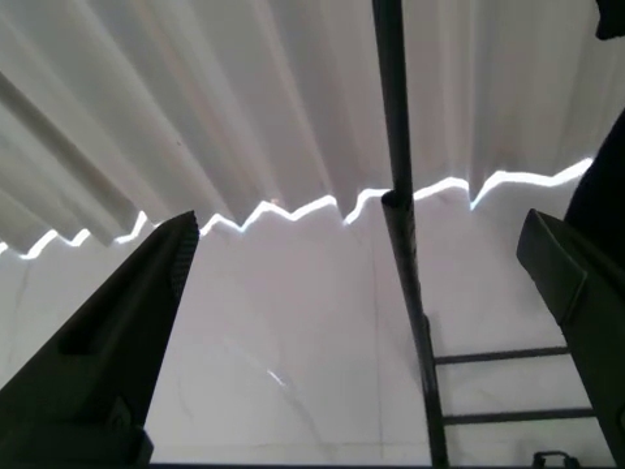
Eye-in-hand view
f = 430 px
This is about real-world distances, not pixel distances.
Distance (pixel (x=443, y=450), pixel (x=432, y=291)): 15.7 inches
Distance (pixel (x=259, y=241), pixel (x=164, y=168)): 14.5 inches
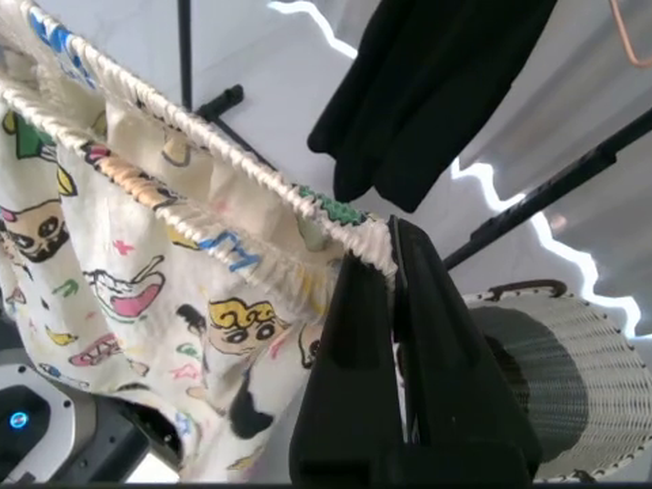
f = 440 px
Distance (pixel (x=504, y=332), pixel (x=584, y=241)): 24.5 inches
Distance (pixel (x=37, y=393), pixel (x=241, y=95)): 38.6 inches
